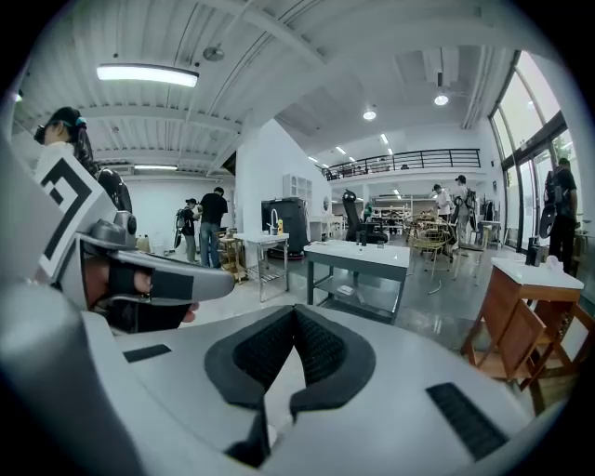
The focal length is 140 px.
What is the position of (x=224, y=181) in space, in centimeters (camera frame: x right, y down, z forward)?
(-266.9, -207.2, 484.9)

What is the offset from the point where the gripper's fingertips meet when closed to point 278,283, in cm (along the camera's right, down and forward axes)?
(-24.0, 67.7, 199.1)

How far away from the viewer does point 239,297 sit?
1.687m

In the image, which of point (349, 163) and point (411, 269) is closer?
point (411, 269)

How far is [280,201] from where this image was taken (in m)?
2.234

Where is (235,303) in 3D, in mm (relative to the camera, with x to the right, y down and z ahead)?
(-725, 836, 1564)

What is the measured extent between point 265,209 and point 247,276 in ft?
4.016

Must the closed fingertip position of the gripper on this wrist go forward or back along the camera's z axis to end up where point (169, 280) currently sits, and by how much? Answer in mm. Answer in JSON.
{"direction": "back", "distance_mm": 28}

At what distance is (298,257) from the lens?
224.8 cm

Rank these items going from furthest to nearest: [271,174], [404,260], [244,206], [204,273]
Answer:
[271,174] → [244,206] → [404,260] → [204,273]

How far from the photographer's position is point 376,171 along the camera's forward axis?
574.9 cm

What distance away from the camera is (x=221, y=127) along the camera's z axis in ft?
6.488

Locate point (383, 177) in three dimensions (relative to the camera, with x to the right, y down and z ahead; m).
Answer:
(3.888, -2.572, 5.271)

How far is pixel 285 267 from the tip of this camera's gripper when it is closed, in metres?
1.780

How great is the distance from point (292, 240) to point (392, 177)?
5665mm

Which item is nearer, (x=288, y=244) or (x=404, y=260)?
(x=404, y=260)

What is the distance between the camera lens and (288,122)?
6.029 m

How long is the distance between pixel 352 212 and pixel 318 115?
6.489 meters

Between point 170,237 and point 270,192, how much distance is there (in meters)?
3.606

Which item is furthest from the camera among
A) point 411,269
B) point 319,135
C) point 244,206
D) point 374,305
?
point 319,135

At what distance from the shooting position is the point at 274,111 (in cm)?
166.6

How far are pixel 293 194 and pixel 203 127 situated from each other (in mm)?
2619

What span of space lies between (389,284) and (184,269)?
136.0 cm

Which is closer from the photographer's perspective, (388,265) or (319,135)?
(388,265)

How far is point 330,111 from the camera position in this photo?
5.092m

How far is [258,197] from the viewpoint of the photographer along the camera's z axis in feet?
7.423

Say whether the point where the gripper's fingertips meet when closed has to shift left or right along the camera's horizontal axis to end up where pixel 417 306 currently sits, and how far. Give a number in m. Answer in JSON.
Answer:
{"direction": "right", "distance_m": 1.084}
